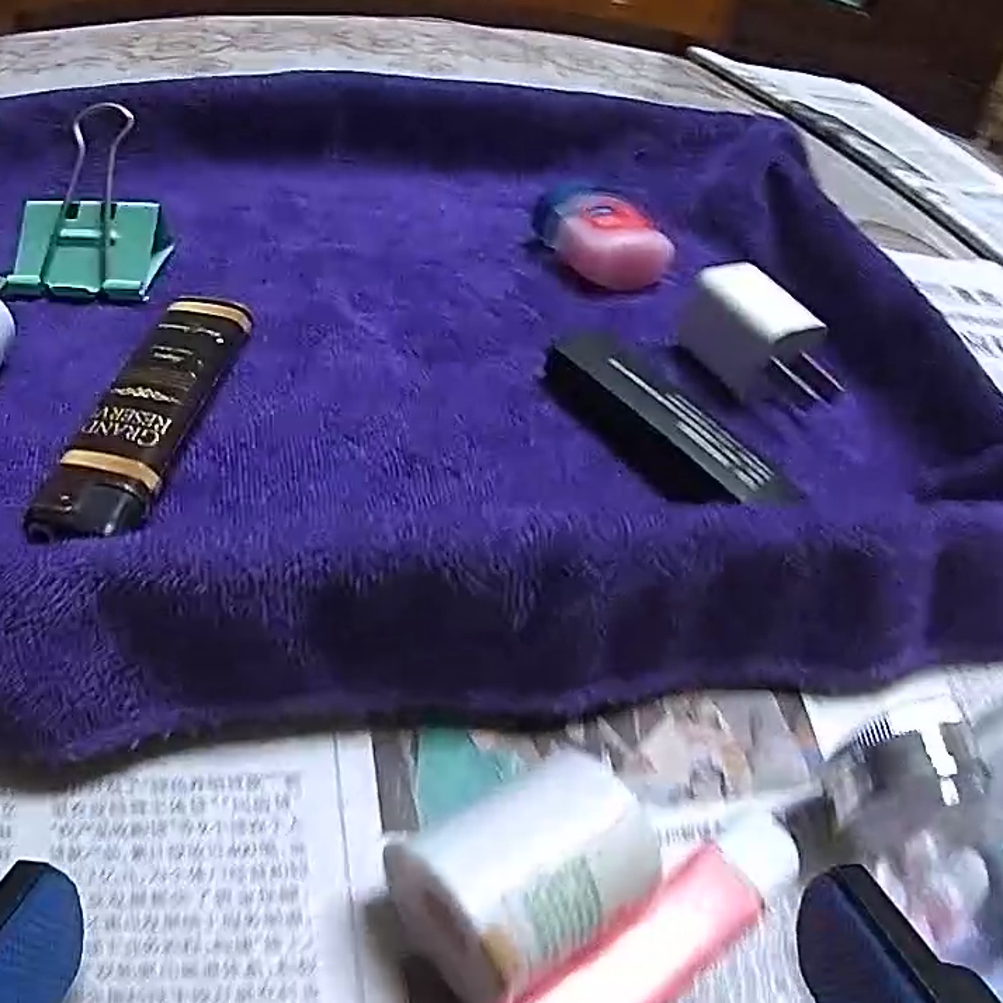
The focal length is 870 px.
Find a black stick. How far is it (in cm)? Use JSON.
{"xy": [672, 437], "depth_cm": 18.5}
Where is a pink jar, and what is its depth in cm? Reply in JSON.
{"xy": [607, 240], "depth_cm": 22.5}
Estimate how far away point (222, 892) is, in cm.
12.9
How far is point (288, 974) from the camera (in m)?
0.123
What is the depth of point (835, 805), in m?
0.140
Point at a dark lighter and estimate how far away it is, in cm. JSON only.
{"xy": [145, 437], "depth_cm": 16.4}
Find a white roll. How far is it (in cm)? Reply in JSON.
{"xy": [524, 894], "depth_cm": 10.8}
